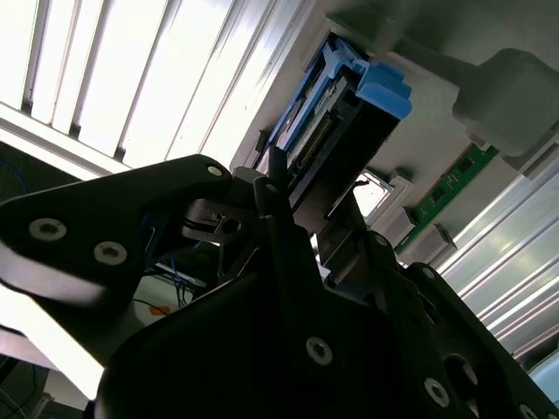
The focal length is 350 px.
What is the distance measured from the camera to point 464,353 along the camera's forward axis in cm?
9.6

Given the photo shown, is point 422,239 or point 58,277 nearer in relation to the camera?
point 58,277

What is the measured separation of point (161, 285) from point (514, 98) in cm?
134.5

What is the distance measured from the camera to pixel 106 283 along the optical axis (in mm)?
63

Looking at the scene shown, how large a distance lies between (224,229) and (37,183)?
1471mm

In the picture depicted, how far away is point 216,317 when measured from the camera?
7.0 centimetres

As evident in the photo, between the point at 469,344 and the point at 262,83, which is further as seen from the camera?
the point at 262,83

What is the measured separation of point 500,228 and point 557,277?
0.09 m

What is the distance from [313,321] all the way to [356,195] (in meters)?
0.22

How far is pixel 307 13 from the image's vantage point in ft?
0.76

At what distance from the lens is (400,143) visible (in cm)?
26.5

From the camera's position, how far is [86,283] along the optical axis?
2.45 inches

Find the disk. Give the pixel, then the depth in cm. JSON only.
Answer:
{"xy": [336, 144], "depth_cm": 11.8}

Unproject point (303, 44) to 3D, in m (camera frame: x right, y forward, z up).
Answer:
(0.017, 0.235, 0.112)

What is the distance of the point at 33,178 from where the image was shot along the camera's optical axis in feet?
4.18

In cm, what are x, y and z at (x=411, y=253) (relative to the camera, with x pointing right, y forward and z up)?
(12.0, 31.1, -4.2)

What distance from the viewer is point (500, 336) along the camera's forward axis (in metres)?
0.38

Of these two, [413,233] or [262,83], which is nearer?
[262,83]
